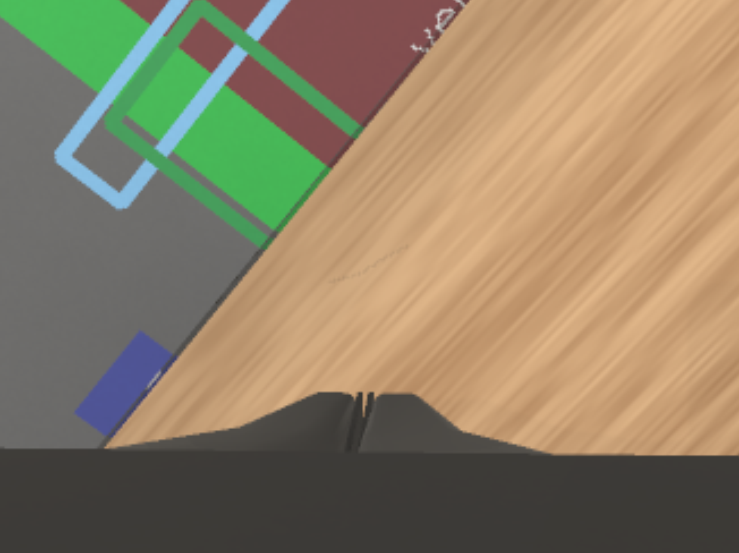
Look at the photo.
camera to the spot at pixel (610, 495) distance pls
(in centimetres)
6.7
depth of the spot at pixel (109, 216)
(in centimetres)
12.4
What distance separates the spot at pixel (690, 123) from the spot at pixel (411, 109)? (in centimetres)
4.7
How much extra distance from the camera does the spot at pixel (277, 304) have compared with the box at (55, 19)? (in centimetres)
4.9
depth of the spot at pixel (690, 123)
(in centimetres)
15.2
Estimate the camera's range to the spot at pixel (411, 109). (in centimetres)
15.5
